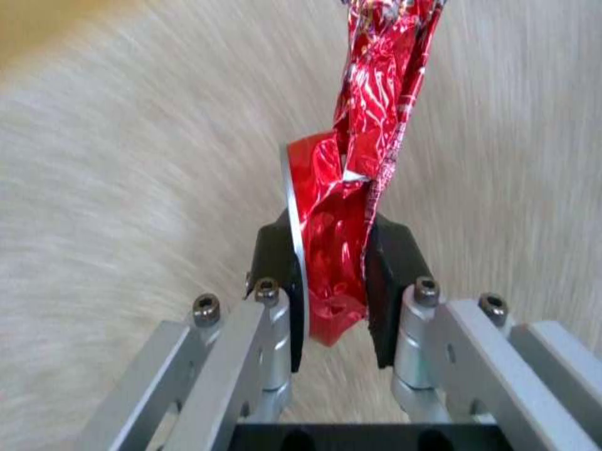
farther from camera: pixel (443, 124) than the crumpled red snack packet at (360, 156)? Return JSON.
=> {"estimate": true}
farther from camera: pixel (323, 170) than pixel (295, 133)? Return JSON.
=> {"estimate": false}
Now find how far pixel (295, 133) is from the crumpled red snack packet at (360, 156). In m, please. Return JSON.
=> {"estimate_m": 0.125}
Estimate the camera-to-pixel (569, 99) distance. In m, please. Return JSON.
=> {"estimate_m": 0.211}
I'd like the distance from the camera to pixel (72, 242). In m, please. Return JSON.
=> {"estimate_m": 0.215}
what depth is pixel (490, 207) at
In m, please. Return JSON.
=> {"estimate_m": 0.198}
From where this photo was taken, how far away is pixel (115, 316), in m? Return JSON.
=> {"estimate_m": 0.200}
